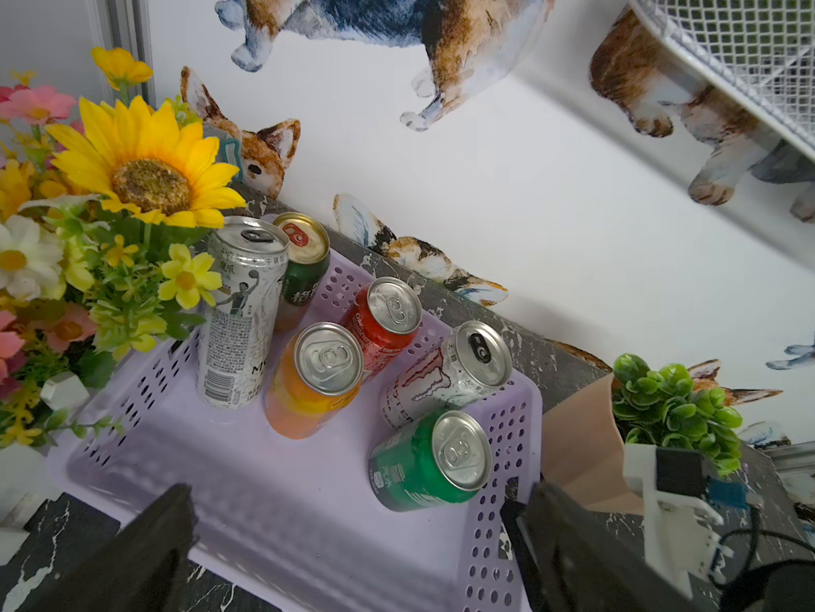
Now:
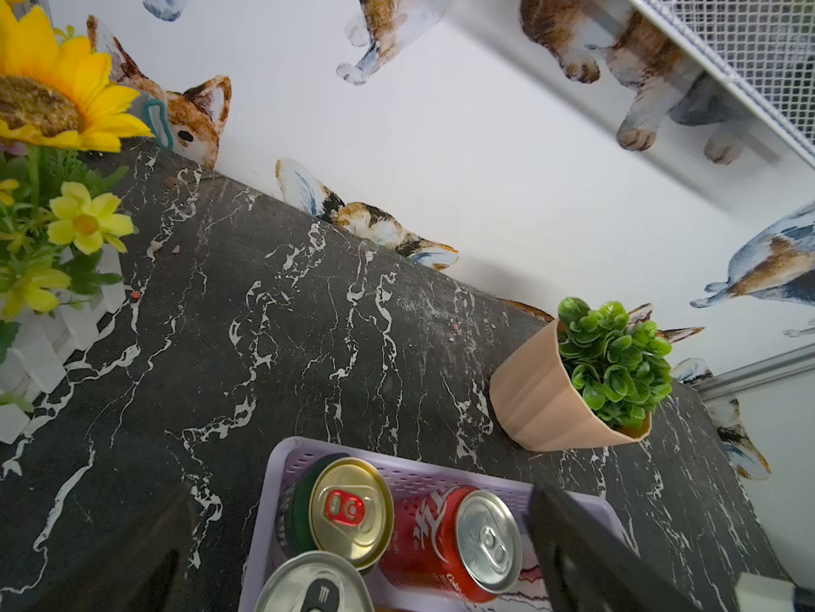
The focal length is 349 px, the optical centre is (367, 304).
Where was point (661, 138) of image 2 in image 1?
[740, 193]
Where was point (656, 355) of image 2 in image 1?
[724, 427]
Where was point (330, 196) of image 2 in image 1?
[382, 230]
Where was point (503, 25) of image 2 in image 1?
[571, 81]
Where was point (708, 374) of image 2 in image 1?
[785, 441]
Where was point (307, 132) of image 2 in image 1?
[367, 171]
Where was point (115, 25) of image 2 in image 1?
[204, 74]
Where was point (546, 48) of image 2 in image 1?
[615, 103]
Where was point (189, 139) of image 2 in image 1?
[258, 172]
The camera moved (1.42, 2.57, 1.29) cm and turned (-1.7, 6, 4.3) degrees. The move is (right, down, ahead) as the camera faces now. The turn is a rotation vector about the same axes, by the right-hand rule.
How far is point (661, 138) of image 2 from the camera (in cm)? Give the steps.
In image 1: (740, 193)
Lens distortion: small, but non-square pixels can throw off triangulation
Estimated depth ≈ 38.5 cm
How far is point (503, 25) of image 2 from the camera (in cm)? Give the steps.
In image 1: (571, 81)
Lens distortion: small, but non-square pixels can throw off triangulation
Estimated depth ≈ 32.5 cm
